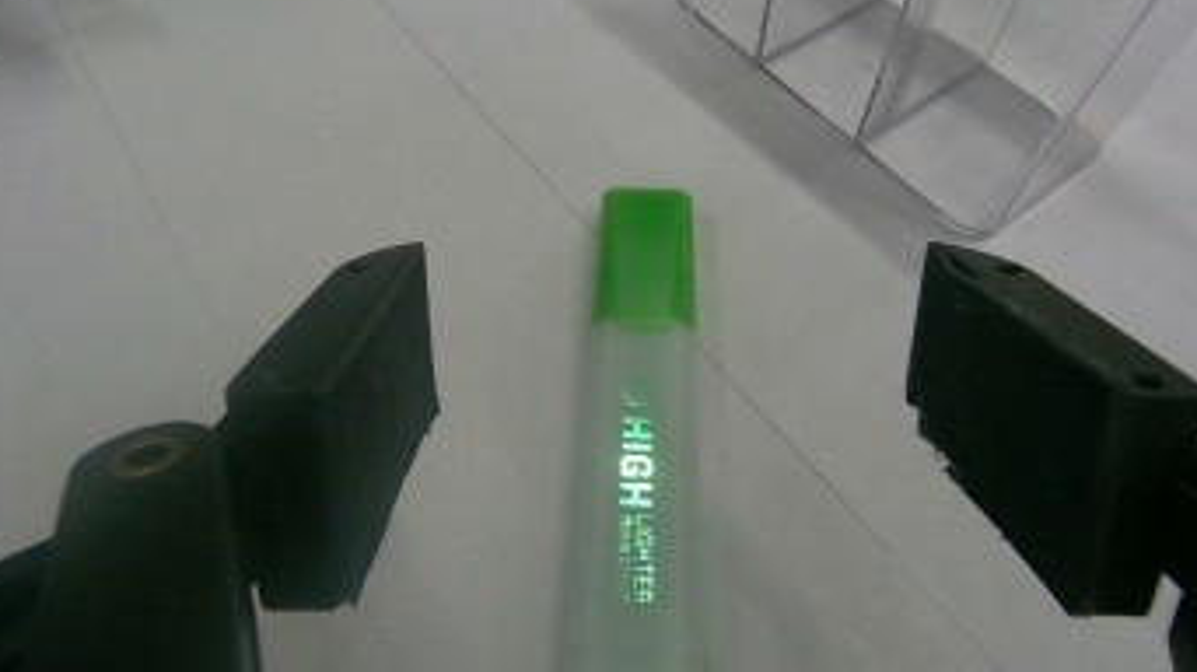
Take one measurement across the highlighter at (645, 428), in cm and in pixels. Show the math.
Real span ~ 2.4 cm
Edge pixels: (579, 428), (694, 428)
Span in the image = 694 - 579 = 115 px
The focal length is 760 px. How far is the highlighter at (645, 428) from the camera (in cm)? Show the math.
Distance from the camera = focal length * real span / span in the image = 760 * 2.4 / 115 = 15.9 cm
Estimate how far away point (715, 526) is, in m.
0.160
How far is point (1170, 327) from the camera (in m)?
0.185
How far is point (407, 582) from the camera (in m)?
0.155
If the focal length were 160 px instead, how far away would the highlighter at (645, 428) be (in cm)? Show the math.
Distance from the camera = focal length * real span / span in the image = 160 * 2.4 / 115 = 3.3 cm
